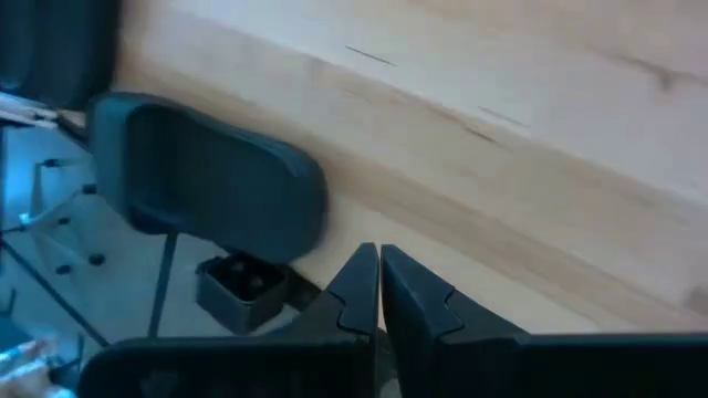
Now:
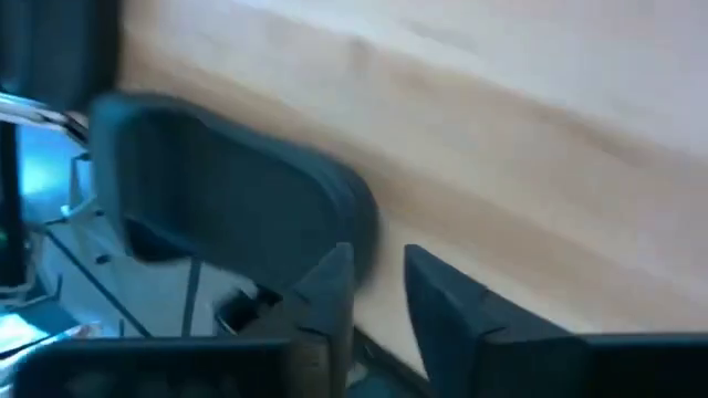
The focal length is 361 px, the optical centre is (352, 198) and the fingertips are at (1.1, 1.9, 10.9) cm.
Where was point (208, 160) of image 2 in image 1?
[193, 147]
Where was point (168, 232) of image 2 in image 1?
[162, 213]
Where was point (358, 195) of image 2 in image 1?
[315, 175]
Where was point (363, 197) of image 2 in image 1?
[318, 177]
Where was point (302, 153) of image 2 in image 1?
[270, 142]
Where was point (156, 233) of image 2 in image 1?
[152, 214]
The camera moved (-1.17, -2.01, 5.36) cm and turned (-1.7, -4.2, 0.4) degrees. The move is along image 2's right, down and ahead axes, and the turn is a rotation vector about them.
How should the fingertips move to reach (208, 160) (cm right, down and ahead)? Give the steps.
Match in image 1: (193, 147)
Lens distortion: small, but the point shifts too little to triangulate reliably
Depth ≈ 19.2 cm
Right of the camera = (x - centre x) × depth / focal length = (208 - 352) × 19.2 / 361 = -7.7 cm
Down from the camera = (y - centre y) × depth / focal length = (160 - 198) × 19.2 / 361 = -2.0 cm
From the fingertips = (right, down, depth) - fingertips = (-7.7, -2.0, 19.2) - (1.1, 1.9, 10.9) = (-8.8, -3.9, 8.3) cm
Would closing now pinch that exact spot? no
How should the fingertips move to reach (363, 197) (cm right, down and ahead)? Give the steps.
Match in image 1: (318, 177)
Lens distortion: small
Without the rotation = (318, 177) rotated by (1.7, 4.2, -0.4) degrees = (344, 166)
Parallax in y = 166 - 197 = -31 px
Pixels from centre = 166 - 198 = -32 px
Depth = (focal length × move down - pixels from centre × move ahead) / parallax = (361 × (-2.01) - (-32) × 5.36) / (-31) = (-725.61 - (-171.52)) / (-31) = -554.09 / (-31) = 17.9 cm
Right of the camera = (x - centre x) × depth / focal length = (363 - 352) × 17.9 / 361 = 0.5 cm
Down from the camera = (y - centre y) × depth / focal length = (197 - 198) × 17.9 / 361 = 0.0 cm
From the fingertips = (right, down, depth) - fingertips = (0.5, 0.0, 17.9) - (1.1, 1.9, 10.9) = (-0.6, -1.9, 7.0) cm
Would closing now pinch that exact spot? no
